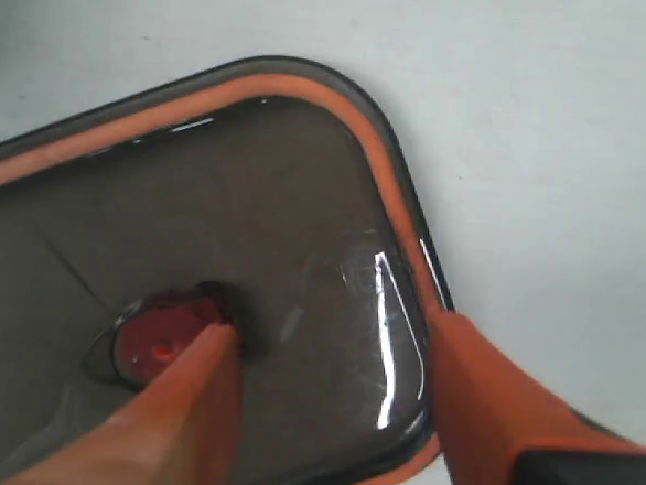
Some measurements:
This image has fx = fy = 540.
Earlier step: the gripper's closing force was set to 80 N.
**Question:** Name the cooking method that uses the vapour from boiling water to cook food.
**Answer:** Steaming

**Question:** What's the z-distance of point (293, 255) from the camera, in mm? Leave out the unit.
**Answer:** 182

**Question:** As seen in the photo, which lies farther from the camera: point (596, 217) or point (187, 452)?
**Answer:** point (596, 217)

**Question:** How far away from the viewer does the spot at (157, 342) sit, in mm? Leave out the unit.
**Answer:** 175

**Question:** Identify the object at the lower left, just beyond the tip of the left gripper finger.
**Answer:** It is a small, shiny, dark red object with a rounded shape.

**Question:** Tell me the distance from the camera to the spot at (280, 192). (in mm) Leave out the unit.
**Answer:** 176

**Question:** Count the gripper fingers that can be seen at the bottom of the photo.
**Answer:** Two

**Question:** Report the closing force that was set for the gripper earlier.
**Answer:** 80 N

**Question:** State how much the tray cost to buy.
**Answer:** I can't tell the tray's price from a photo.

